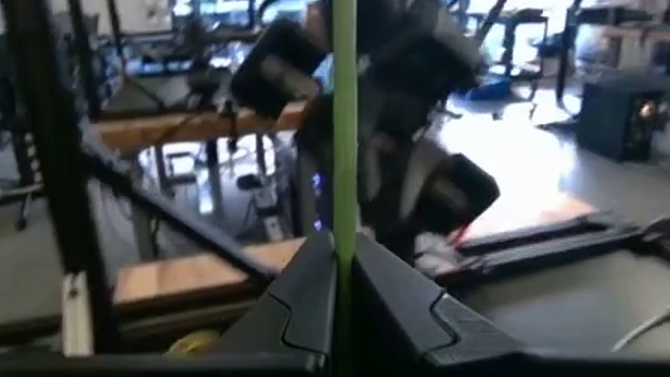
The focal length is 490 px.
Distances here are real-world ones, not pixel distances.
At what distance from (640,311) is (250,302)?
0.454 meters

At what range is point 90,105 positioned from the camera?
1515 millimetres

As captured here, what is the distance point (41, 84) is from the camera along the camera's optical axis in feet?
1.343

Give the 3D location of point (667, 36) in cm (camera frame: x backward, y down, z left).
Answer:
(-319.6, -96.6, -210.7)

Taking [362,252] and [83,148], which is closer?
[362,252]

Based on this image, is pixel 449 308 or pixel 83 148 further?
pixel 83 148

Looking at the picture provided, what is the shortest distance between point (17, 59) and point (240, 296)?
355mm

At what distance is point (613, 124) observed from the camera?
341.1 cm

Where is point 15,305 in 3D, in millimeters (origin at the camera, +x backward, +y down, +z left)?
(-1944, 490, 1329)

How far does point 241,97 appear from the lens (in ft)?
0.984

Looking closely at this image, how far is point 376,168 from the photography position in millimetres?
296

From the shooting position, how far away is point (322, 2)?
332 millimetres

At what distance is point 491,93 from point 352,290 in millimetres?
5230

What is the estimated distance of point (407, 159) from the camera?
290 mm

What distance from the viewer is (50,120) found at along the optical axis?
42.2cm

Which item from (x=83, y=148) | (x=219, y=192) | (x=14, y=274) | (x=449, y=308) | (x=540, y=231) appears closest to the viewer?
(x=449, y=308)

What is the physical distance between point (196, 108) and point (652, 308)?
52.24 inches
